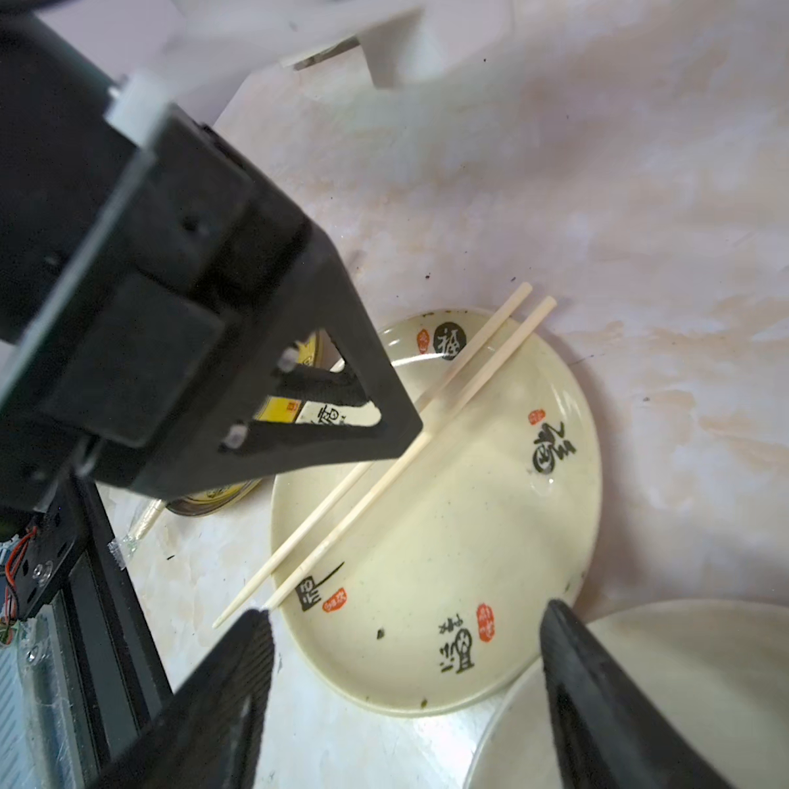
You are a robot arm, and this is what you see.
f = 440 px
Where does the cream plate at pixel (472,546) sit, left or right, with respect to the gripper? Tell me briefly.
From what I can see, right.
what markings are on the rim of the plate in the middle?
Black Chinese-style characters with small red seal marks.
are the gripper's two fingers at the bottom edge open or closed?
The gripper fingers are open, with a wide gap between them.
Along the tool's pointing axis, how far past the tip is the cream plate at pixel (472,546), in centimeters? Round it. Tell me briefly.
About 6 centimetres, forward only.
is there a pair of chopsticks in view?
Yes, a light wooden pair.
